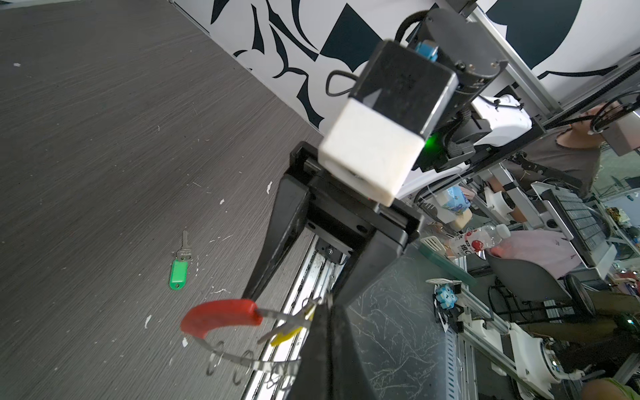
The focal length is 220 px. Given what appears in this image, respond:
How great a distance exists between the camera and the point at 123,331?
0.31 m

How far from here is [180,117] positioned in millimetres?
495

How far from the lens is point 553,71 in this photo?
19.80 inches

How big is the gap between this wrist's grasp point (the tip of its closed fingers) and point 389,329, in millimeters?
534

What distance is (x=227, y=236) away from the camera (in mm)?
437

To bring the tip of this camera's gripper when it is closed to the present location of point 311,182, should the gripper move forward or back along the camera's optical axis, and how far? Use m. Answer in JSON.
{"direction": "forward", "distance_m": 0.055}

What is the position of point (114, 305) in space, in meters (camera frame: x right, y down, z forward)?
(-0.303, 0.151, 0.316)

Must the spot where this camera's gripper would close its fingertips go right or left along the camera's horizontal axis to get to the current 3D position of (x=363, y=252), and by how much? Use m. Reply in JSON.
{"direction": "right", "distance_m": 0.023}

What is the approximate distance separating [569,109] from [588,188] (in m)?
0.77

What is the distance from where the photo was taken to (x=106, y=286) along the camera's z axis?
320 millimetres

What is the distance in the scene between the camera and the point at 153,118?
0.46m

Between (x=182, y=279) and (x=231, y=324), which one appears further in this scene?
(x=182, y=279)

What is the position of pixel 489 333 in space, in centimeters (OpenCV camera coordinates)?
(52.4, 43.3, 72.6)

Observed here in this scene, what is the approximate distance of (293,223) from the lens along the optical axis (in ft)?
0.46

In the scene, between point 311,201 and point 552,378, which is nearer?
point 311,201

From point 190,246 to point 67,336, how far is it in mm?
162

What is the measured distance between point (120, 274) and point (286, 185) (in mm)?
364

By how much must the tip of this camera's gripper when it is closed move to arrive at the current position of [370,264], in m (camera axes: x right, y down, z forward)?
(0.026, -0.009, 0.042)

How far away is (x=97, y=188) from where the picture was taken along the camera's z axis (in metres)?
0.36

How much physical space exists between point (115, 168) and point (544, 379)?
1194mm

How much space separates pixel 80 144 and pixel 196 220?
215 millimetres

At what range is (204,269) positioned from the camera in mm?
393

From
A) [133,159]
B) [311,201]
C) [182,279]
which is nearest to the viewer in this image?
[311,201]

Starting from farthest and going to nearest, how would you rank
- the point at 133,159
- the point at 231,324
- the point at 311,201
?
the point at 133,159 > the point at 311,201 > the point at 231,324

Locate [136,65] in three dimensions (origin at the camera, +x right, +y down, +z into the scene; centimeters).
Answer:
(-42.7, -26.1, 49.5)

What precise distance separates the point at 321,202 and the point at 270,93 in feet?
2.09
